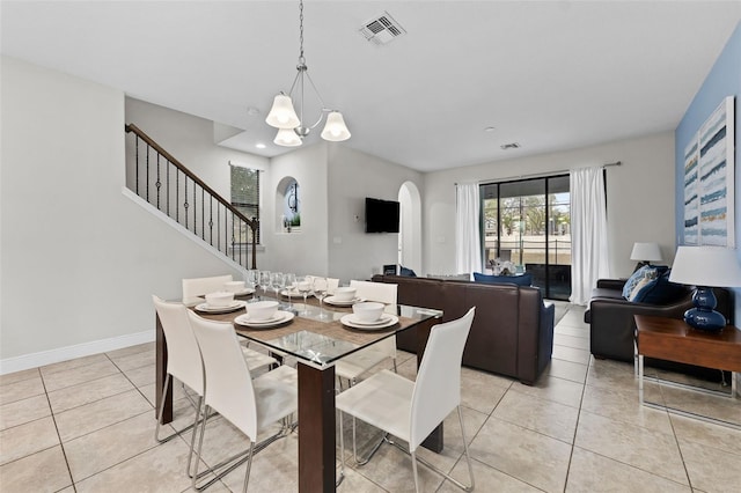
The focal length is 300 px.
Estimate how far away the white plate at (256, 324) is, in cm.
154.0
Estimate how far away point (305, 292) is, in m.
2.204
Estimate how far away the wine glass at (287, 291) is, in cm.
218.6
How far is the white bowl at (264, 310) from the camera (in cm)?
154.7
